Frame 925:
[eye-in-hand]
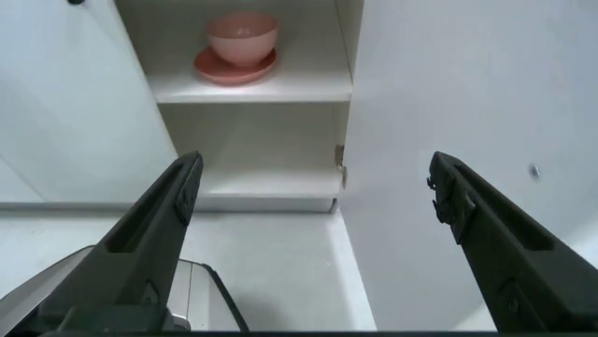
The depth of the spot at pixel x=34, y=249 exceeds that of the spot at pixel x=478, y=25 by 55 cm.
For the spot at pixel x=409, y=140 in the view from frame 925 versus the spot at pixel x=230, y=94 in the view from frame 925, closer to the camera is the spot at pixel x=409, y=140 in the view from frame 925.
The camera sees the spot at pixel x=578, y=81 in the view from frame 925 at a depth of 18 cm.
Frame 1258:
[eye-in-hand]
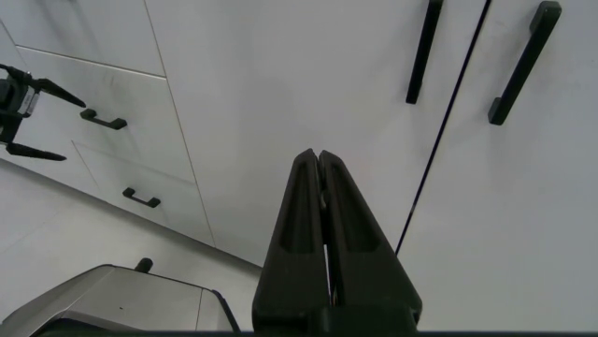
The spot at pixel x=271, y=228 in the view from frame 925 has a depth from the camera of 82 cm.
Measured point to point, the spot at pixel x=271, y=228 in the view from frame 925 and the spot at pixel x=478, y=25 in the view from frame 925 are 68 cm apart.
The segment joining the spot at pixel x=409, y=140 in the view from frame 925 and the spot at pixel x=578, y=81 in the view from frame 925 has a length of 20 cm.
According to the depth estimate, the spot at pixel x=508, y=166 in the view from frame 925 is 23 cm from the camera.
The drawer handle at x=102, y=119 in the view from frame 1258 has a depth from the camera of 59 cm.
